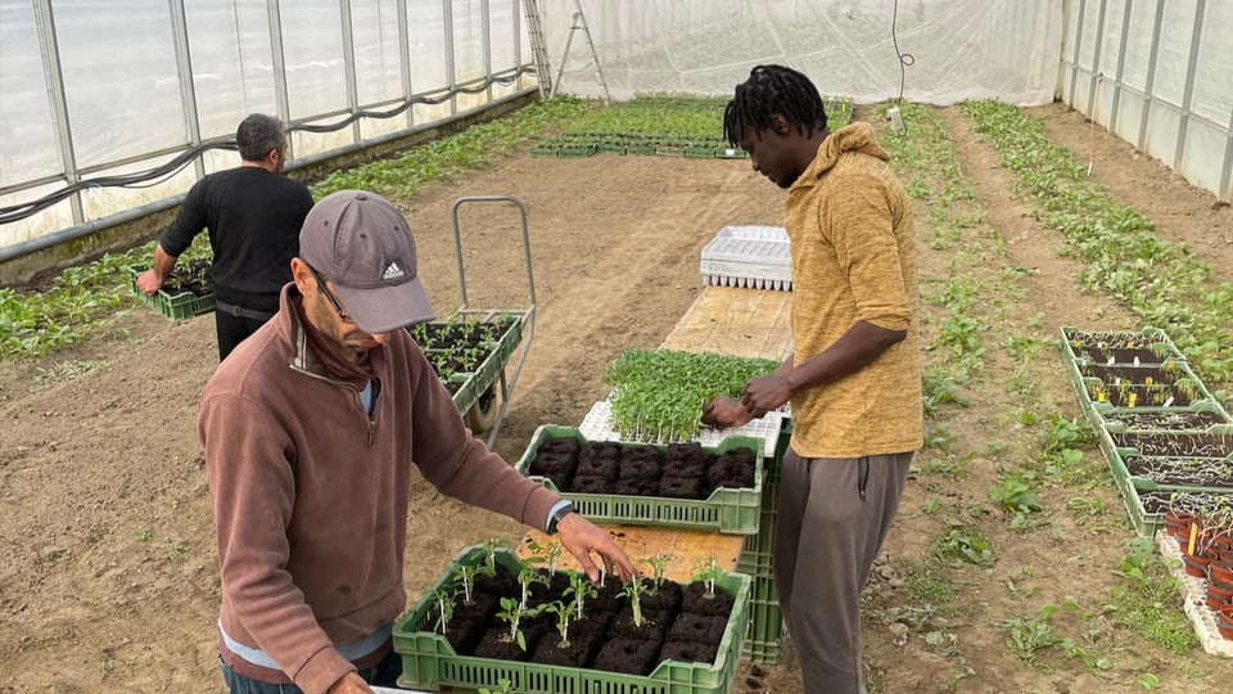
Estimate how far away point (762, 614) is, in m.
4.078
